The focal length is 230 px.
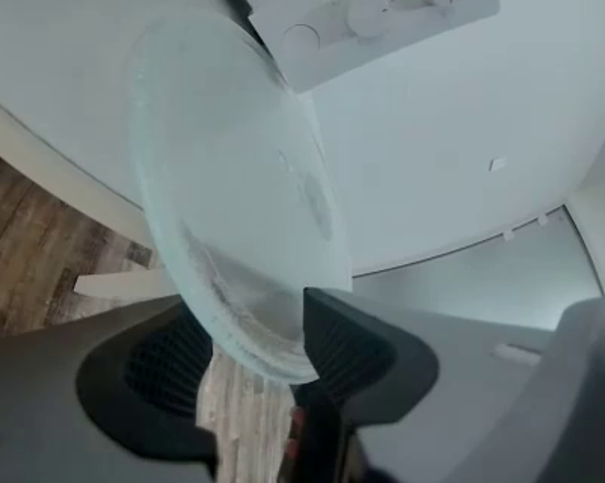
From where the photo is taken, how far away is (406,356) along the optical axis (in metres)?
0.058

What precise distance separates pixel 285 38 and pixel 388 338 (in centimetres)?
22.9

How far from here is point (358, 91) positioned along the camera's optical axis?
57.7 cm

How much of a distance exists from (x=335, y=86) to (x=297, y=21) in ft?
1.632

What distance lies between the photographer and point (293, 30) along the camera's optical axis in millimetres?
148

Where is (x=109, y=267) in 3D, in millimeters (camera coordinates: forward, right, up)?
(621, -638, -125)

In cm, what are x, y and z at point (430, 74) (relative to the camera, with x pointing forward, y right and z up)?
(53.5, 41.0, 46.7)

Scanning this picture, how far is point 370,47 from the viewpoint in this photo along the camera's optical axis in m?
0.163

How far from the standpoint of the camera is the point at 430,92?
59.0 cm

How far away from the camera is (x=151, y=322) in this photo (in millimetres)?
63

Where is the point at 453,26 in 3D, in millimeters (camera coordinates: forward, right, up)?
(140, 156, 188)

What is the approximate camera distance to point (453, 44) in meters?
0.447

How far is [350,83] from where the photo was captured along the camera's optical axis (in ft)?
1.816

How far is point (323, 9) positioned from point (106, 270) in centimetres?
88.3

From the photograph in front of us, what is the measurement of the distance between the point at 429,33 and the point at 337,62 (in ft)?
0.316

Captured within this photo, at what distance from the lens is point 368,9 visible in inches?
5.10
